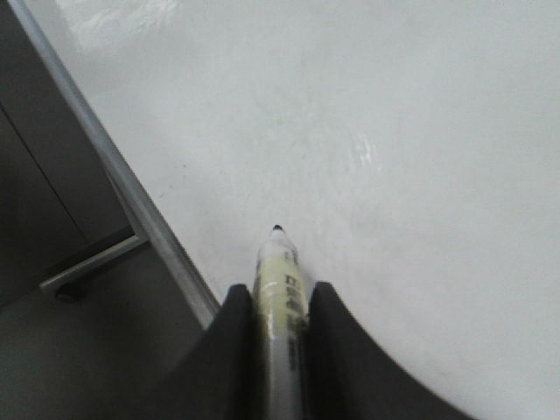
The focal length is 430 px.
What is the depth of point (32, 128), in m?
0.89
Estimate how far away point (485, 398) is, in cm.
18.5
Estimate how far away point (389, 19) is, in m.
0.23
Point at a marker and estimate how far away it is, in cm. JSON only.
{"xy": [278, 292], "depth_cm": 10.3}
